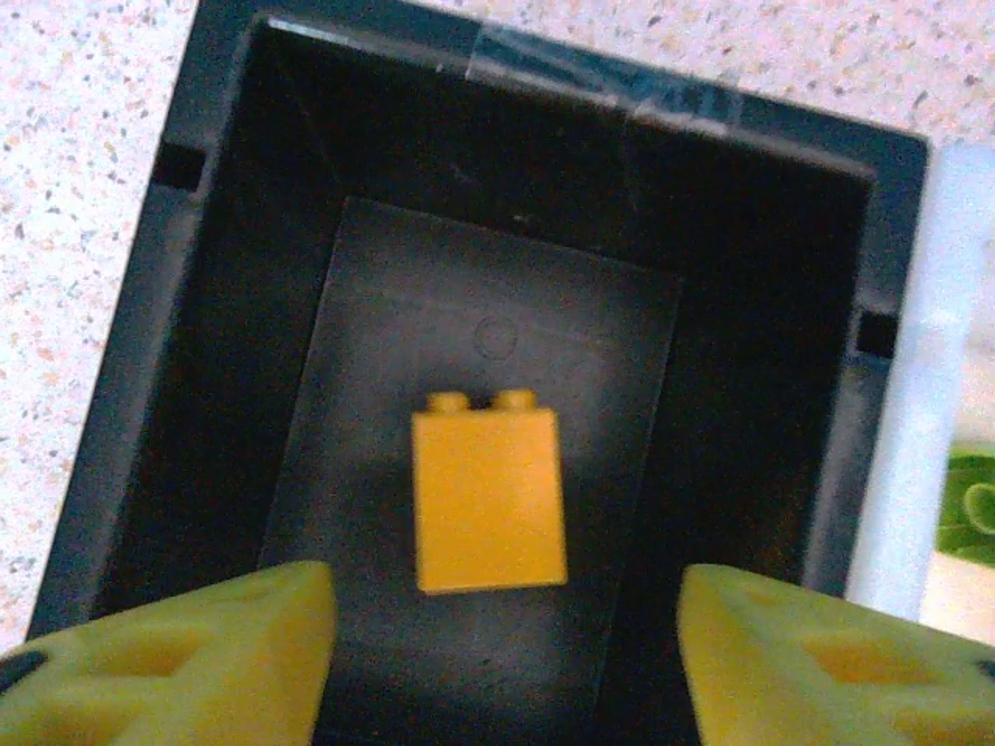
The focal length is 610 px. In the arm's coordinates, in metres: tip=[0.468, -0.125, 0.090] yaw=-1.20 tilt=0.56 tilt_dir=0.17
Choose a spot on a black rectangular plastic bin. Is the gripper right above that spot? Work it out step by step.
Black rectangular plastic bin: pixel (132, 389)
Spot straight below the gripper: (487, 548)
Error right in the image ≈ -0.055 m
Error up in the image ≈ 0.031 m
Image right, in the arm's axes = (cos(yaw), sin(yaw)) = (cos(-1.20), sin(-1.20)) = (0.362, -0.932)
Image up, in the arm's axes = (-sin(yaw), cos(yaw)) = (0.932, 0.362)
Move = error right * image right + error up * image up = -0.055 * (0.362, -0.932) + 0.031 * (0.932, 0.362) = (0.009, 0.062) m
Goal = tip + move = (0.468, -0.125) + (0.009, 0.062) = (0.477, -0.063) m
Distance to move = sqrt(0.009^2 + 0.062^2) = 0.063 m
Lined up (within 0.02 m)? 0.063 >= 0.02, so no
